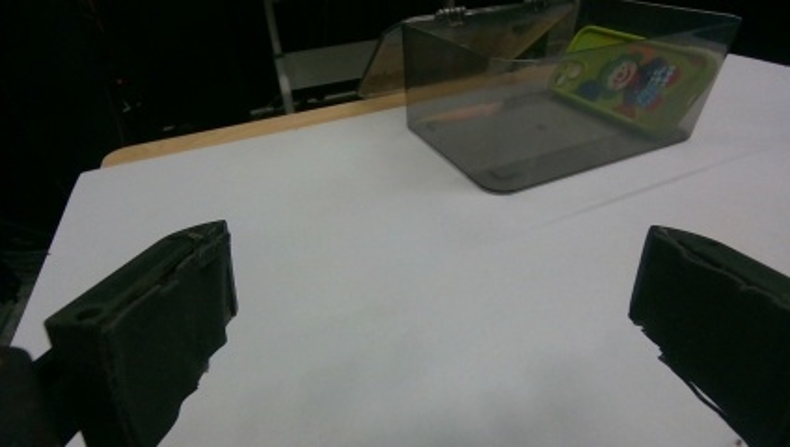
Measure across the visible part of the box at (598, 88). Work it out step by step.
Real size: about 25.4 cm
Opposite edges: (407, 107), (713, 78)
Size in pixels = sqrt((713 - 407)^2 + (107 - 78)^2) = 307 px
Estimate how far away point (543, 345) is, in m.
0.199
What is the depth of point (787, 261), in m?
0.238
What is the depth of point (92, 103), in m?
1.116
